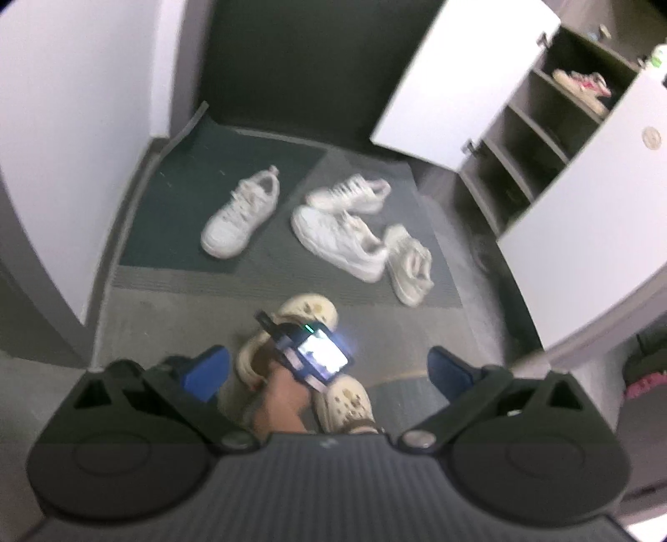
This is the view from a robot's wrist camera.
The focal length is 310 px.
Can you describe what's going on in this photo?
Several white sneakers are scattered on a floor mat next to a white cabinet with an open door and shelves inside. Someone wearing pale clogs stands nearby, with a hand by a small device that has a lit screen. The dark gripper fills the bottom of the view.
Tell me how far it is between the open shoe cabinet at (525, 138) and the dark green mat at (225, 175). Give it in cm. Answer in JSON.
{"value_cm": 110.5}
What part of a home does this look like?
It looks like an entryway, with a mat on the floor by a dark door.
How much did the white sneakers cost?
I can't tell what the sneakers cost from the photo.
